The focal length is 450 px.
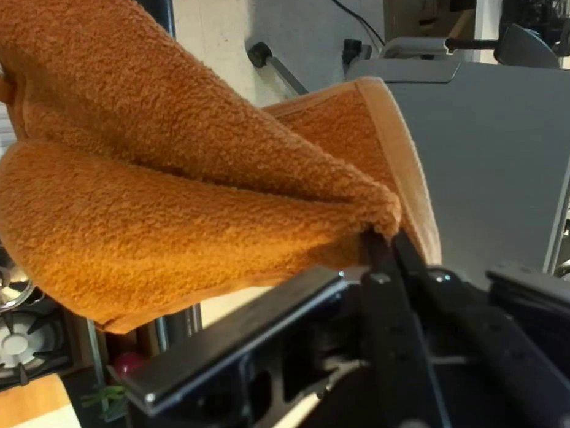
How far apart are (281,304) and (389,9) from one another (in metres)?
1.80

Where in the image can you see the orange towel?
(202,176)

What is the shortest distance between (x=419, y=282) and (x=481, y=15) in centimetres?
112.7

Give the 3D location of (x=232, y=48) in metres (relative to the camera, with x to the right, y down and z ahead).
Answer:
(-0.170, -0.540, 1.483)

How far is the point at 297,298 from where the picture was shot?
0.11 meters

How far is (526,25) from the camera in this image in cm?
108.5

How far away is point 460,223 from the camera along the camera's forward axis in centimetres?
87.2

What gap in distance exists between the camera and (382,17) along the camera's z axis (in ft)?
5.69

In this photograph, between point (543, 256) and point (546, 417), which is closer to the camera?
point (546, 417)

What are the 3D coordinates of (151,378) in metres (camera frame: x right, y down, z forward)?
(-0.025, 0.031, 0.087)

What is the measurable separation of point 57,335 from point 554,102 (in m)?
0.89

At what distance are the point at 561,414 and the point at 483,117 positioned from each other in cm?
86.4

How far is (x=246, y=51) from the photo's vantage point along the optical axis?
151.1cm

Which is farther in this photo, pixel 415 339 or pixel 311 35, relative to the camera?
pixel 311 35

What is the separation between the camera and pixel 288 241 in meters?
0.16

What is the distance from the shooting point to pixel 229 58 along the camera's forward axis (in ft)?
4.89

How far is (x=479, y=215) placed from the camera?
0.84 m

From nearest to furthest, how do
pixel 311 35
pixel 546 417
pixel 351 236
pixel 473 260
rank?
pixel 546 417, pixel 351 236, pixel 473 260, pixel 311 35

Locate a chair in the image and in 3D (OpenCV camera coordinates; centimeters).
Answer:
(478,158), at (37.2, -10.6, 83.9)
